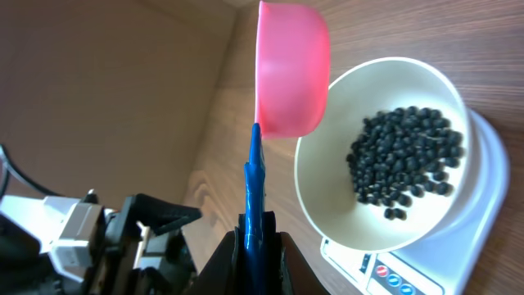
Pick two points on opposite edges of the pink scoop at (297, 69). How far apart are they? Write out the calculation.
Real size ≈ 3.5 cm
Opposite edges: (255, 69), (328, 70)
Size in pixels = sqrt((328 - 255)^2 + (70 - 69)^2) = 73 px
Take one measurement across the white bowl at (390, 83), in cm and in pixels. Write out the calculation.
Real size ≈ 15.7 cm
Opposite edges: (336, 242), (435, 70)
Size in pixels = sqrt((435 - 336)^2 + (242 - 70)^2) = 198 px
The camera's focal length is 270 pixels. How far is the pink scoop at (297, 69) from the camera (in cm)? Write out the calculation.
Distance from the camera = focal length * real size / size in pixels = 270 * 3.5 / 73 = 12.9 cm
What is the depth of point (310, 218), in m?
0.263
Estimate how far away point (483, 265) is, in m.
0.222
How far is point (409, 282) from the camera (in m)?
0.248
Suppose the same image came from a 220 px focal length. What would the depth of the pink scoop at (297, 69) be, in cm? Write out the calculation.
Distance from the camera = focal length * real size / size in pixels = 220 * 3.5 / 73 = 10.5 cm
